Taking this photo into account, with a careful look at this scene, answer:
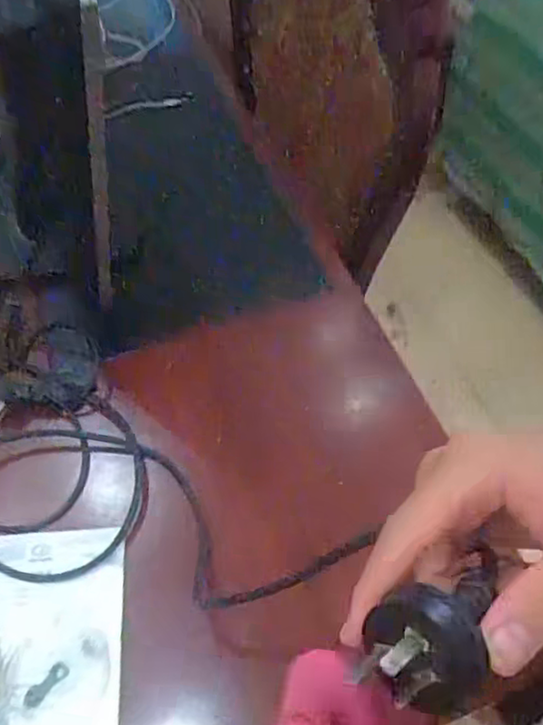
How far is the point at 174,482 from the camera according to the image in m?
0.65

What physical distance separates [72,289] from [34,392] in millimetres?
116

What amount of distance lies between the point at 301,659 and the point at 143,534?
0.21 m

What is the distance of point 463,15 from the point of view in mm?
1384

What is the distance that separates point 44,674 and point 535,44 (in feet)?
4.10

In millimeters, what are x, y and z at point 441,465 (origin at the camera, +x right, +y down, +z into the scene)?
(71, 43, 280)

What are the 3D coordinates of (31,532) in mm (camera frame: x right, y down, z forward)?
(-223, 159, 615)

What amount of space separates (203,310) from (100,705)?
393mm

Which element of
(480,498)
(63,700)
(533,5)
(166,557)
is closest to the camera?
(480,498)

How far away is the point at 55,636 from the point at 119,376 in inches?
10.51

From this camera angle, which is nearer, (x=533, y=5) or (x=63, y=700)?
(x=63, y=700)

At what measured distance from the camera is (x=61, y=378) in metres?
0.70

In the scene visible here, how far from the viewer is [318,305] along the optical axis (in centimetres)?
73.2

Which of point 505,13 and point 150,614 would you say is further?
point 505,13

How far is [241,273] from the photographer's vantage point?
0.72 meters

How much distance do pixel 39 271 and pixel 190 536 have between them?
13.04 inches

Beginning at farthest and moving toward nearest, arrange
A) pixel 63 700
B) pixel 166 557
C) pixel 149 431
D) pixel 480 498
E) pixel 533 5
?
pixel 533 5
pixel 149 431
pixel 166 557
pixel 63 700
pixel 480 498

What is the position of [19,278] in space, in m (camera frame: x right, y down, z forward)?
(-0.276, -0.090, 0.746)

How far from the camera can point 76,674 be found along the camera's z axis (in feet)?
1.76

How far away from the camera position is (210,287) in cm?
71.4

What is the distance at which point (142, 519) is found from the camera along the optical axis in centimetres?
61.9

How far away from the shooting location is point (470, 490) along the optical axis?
265 millimetres

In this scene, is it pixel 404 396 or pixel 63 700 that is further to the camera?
pixel 404 396
